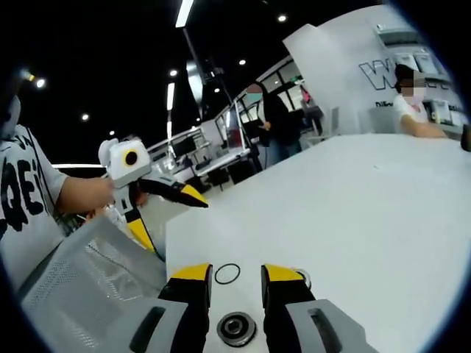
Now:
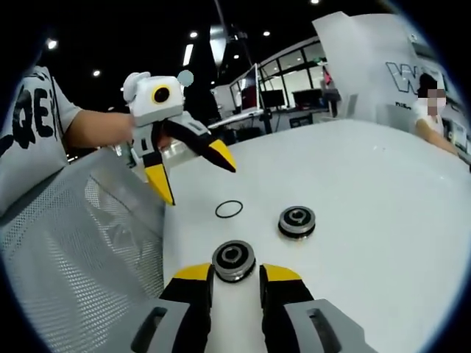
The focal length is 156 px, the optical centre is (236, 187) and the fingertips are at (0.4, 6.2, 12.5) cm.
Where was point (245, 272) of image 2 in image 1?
[247, 340]
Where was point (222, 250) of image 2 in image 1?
[225, 322]
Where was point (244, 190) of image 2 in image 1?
[240, 240]
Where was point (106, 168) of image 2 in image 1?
[101, 234]
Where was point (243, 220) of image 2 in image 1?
[241, 284]
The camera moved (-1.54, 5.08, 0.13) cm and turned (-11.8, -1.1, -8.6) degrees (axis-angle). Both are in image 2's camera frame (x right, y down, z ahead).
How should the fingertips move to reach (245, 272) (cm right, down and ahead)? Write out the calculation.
Match in image 1: (247, 340)
Lens distortion: too large to triangulate
Depth ≈ 12.2 cm
Right of the camera ≈ 0.7 cm
Down from the camera ≈ 7.5 cm
From the fingertips = (right, down, depth) - fingertips = (0.7, 7.5, 12.2) - (0.4, 6.2, 12.5) = (0.3, 1.3, -0.3) cm
Would the fingertips close on that exact spot? maybe
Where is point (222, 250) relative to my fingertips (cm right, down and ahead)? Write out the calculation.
Match in image 1: (225, 322)
Lens distortion: too large to triangulate
Depth ≈ 14.6 cm
Right of the camera ≈ -1.4 cm
Down from the camera ≈ 6.3 cm
From the fingertips = (right, down, depth) - fingertips = (-1.4, 6.3, 14.6) - (0.4, 6.2, 12.5) = (-1.8, 0.1, 2.1) cm
Would the fingertips close on that exact spot? no
